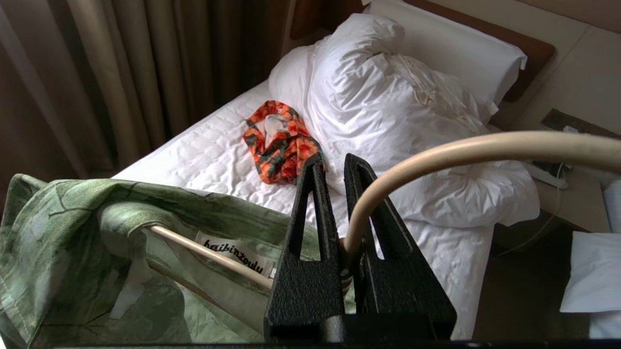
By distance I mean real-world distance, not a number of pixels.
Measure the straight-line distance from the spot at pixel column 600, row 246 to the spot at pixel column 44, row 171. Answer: About 2.62 metres, straight-line.
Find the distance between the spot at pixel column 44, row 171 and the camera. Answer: Looks like 1.64 metres.
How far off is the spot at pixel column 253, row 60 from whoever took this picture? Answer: It's 2.23 metres away.
